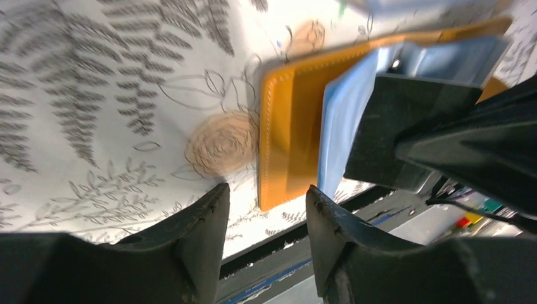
From the camera's perspective, is 'to the left of the wallet at (295, 82)' a wrong description of where the glossy dark card at (411, 104) is? Yes
If a person described the glossy dark card at (411, 104) as being to the left of the wallet at (295, 82) here, did they get it right? No
